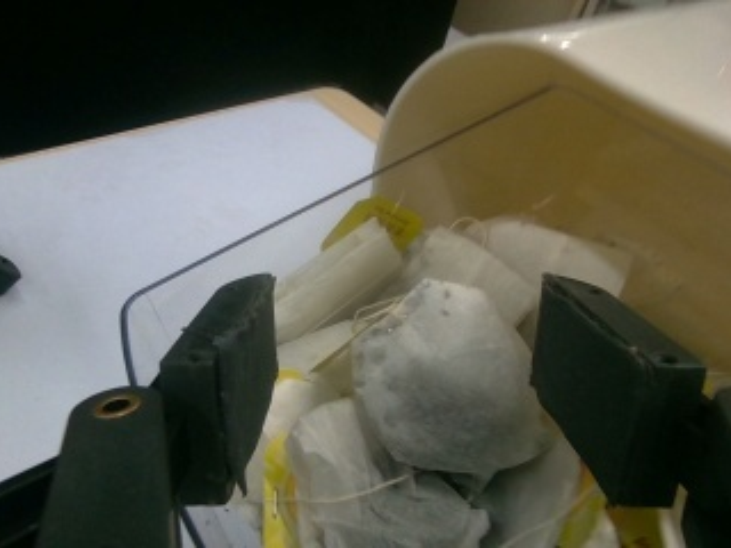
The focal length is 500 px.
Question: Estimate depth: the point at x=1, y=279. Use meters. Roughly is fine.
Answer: The point at x=1, y=279 sits about 0.27 m away.

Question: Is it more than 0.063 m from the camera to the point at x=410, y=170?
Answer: yes

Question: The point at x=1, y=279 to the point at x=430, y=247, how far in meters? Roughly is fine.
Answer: approx 0.26 m

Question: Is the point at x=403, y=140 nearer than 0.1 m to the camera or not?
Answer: no

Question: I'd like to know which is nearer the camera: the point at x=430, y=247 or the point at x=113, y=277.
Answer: The point at x=430, y=247 is closer.

